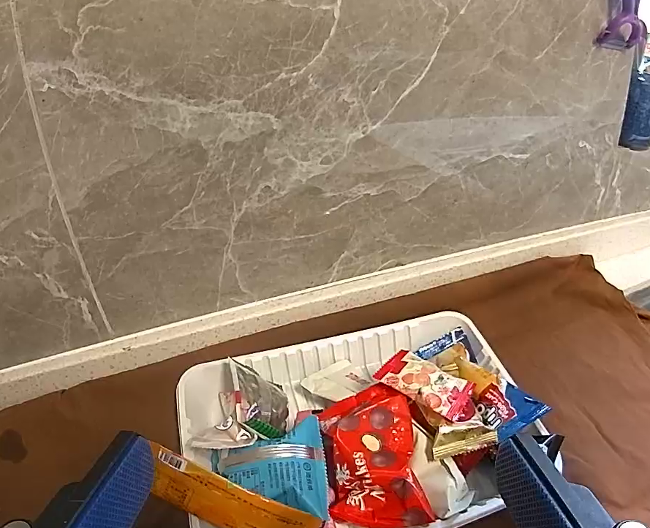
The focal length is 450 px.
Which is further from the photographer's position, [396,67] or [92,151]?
[396,67]

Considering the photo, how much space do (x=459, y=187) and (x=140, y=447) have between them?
0.388m

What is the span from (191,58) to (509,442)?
0.295 m

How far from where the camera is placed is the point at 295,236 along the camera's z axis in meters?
0.390

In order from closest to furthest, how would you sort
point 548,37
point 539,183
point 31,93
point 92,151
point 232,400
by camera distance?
point 31,93
point 92,151
point 232,400
point 548,37
point 539,183

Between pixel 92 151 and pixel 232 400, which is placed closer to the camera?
pixel 92 151

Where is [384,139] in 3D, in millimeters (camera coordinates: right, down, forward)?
(50, -105, 369)

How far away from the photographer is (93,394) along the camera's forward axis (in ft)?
1.172

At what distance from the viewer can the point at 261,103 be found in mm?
318

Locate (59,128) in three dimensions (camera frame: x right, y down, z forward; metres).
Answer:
(-0.185, -0.100, 0.270)

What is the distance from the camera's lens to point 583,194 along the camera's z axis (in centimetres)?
49.5

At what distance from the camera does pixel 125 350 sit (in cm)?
37.1

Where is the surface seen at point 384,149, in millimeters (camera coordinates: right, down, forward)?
(51, -98, 375)

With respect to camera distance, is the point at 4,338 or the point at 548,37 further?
the point at 548,37

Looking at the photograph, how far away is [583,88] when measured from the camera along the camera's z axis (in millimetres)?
410

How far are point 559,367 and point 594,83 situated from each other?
31.2 centimetres

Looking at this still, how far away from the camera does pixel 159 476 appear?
0.848 ft

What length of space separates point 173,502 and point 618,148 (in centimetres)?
60.9

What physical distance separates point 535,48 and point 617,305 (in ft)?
1.007

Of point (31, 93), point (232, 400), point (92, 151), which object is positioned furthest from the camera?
point (232, 400)

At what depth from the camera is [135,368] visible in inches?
14.91

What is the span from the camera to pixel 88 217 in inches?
12.30

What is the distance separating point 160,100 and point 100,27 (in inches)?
2.80
